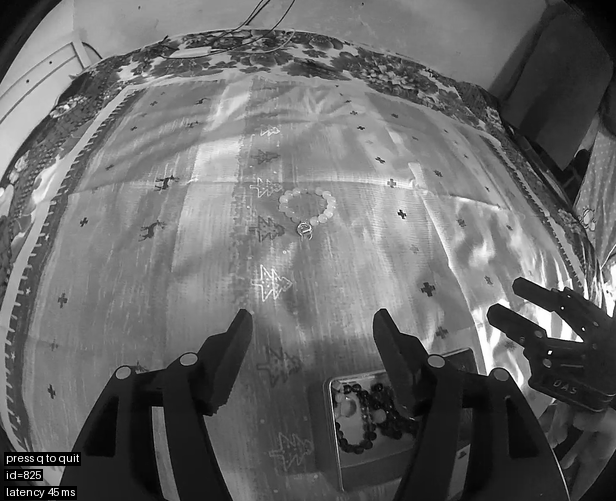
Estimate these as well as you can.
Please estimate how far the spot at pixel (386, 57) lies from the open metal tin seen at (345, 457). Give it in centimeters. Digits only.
117.2
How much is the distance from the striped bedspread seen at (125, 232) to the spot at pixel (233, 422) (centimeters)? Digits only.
24.5
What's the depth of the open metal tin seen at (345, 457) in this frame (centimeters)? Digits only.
15.5
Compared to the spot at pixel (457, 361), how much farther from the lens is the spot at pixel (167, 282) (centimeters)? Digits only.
5.3
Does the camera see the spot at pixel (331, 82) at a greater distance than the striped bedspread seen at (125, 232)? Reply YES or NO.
YES.
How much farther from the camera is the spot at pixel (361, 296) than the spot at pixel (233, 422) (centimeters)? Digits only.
9.3
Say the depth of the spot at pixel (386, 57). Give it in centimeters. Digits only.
70.9
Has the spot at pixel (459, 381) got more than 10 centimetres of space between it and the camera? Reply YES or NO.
NO.
